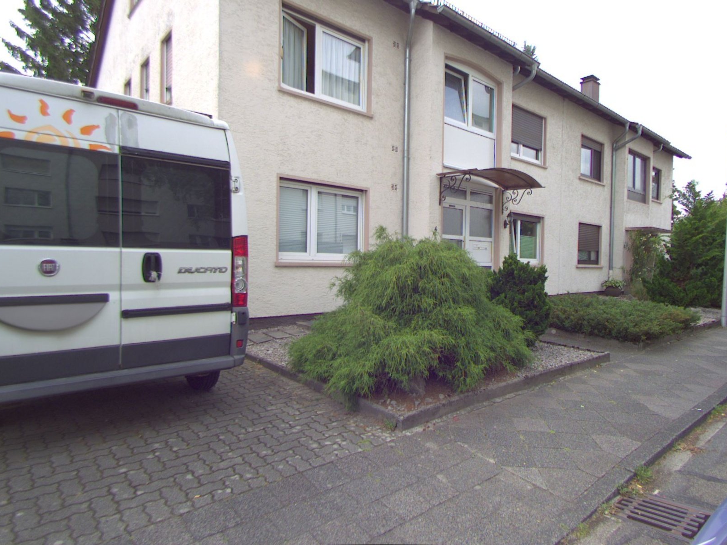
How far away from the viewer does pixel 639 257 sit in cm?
1506

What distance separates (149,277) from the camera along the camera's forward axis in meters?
3.52

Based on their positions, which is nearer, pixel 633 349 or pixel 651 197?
pixel 633 349

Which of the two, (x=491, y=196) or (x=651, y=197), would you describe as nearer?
(x=491, y=196)

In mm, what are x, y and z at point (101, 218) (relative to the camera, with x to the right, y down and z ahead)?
(-1879, -375, 3330)

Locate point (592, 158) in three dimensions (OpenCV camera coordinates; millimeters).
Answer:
(7741, -3696, 14806)

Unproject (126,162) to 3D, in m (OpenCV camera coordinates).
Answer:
(-1.76, -0.79, 3.45)

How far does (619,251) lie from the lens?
51.2 feet

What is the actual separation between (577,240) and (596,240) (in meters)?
1.56

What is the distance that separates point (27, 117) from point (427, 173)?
6699mm

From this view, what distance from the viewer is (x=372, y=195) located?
28.4 ft

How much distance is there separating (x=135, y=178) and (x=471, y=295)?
3.28 m

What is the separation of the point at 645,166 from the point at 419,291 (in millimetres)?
16640

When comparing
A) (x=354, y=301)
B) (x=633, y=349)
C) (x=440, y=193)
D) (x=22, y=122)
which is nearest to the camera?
(x=22, y=122)

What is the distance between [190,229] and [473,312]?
2902 millimetres

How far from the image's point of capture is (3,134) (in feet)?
9.93

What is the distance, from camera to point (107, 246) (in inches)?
133

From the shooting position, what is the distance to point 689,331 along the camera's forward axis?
8.70 meters

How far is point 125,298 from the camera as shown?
11.4 feet

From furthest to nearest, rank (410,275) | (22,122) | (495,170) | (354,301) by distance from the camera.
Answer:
(495,170) > (410,275) > (354,301) > (22,122)

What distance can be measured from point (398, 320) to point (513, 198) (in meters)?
8.39

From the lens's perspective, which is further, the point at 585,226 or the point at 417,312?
the point at 585,226

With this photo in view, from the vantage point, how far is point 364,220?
867cm
